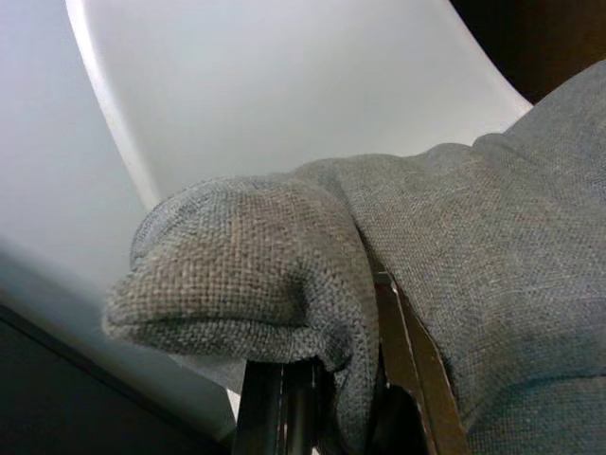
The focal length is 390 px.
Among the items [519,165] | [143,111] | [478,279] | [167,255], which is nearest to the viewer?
[167,255]

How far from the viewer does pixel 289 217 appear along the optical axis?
0.070 meters

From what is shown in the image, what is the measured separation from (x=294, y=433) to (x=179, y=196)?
0.047 metres

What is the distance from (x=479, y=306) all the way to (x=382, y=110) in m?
0.319

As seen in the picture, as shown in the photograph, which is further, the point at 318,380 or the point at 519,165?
the point at 519,165

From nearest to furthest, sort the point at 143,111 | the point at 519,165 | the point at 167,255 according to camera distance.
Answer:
the point at 167,255
the point at 519,165
the point at 143,111

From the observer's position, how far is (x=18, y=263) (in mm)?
477

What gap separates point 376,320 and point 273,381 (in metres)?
0.021

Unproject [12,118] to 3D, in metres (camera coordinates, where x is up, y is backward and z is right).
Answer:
(0.113, -0.401, -0.307)

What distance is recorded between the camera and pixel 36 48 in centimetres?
37.5

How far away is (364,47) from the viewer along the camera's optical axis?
352 mm

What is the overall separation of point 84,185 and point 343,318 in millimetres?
483

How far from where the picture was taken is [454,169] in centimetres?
11.9

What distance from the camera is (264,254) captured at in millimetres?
63

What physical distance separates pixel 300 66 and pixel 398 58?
0.093m

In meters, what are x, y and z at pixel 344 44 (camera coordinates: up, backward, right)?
(0.165, -0.348, 0.034)

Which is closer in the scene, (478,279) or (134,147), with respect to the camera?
(478,279)

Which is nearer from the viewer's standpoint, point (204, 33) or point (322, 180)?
point (322, 180)

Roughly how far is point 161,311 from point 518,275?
77 millimetres

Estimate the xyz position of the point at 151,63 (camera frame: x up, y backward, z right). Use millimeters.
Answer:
(135, -318, -128)

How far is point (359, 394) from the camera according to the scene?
6.7 cm

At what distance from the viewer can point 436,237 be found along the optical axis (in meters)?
0.097

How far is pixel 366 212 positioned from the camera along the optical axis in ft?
0.352
